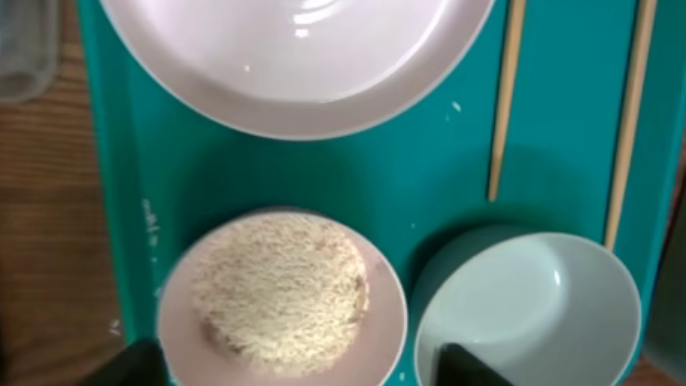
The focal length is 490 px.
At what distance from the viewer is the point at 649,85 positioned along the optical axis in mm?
273

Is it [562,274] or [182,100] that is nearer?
[182,100]

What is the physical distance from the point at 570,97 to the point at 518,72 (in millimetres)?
34

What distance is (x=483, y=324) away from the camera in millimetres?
302

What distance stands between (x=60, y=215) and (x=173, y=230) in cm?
6.1

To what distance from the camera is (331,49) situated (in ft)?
0.794

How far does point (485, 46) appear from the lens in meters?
0.257

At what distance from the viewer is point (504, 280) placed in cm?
29.4

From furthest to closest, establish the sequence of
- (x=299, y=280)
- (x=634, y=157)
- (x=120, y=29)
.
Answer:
(x=634, y=157), (x=299, y=280), (x=120, y=29)

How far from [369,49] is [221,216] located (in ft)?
0.385

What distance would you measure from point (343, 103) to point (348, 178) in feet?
0.137

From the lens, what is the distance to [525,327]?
1.007 feet

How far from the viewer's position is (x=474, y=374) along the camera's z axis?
0.260 feet

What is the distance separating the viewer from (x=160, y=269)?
26.5 centimetres

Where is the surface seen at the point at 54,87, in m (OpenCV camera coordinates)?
(-0.145, -0.053, 0.231)

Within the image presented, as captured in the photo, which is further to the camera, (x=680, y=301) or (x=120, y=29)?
(x=680, y=301)

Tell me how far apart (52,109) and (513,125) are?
243 millimetres

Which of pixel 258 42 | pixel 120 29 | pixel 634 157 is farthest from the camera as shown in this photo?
pixel 634 157

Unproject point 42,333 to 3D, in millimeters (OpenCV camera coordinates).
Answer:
(-175, 82, 266)

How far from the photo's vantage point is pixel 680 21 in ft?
0.856

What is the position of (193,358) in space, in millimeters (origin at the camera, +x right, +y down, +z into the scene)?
(-79, 87, 248)

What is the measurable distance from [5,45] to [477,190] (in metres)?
0.250

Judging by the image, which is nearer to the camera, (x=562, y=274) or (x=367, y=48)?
(x=367, y=48)
